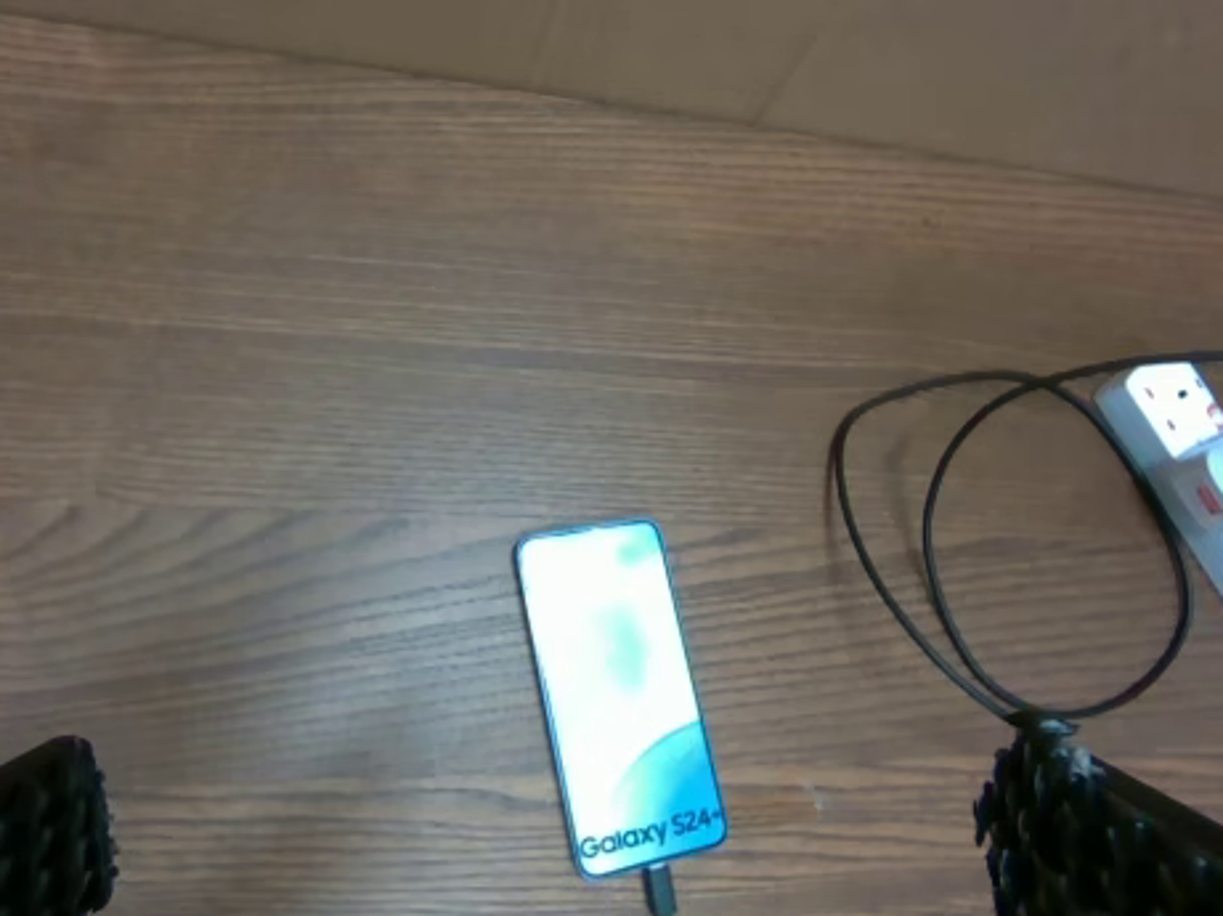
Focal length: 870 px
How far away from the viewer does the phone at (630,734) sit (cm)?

40.2

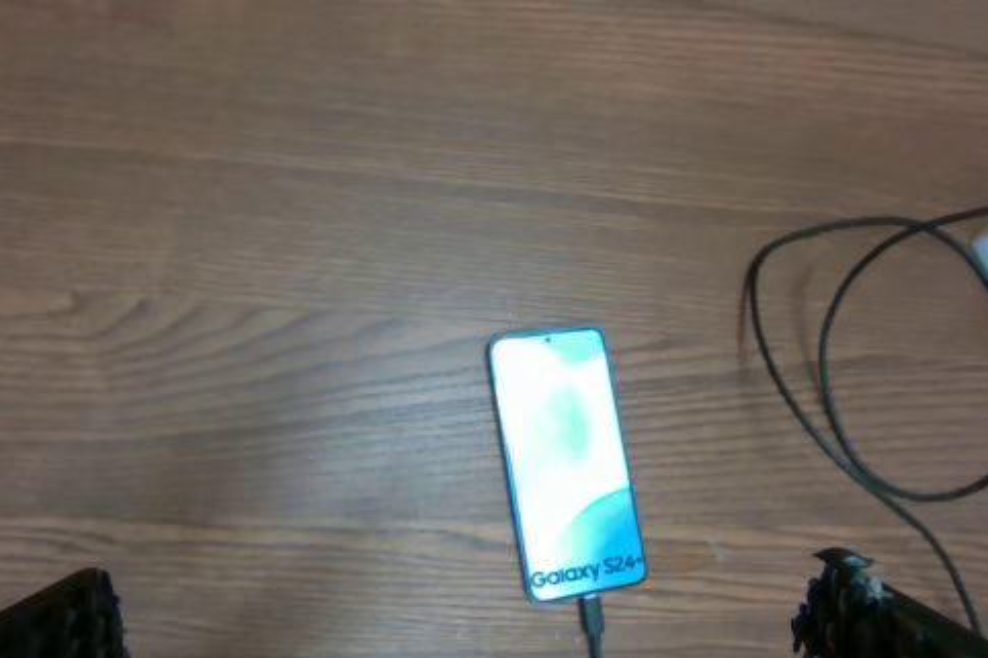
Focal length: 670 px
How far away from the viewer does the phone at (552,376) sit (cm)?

40.3

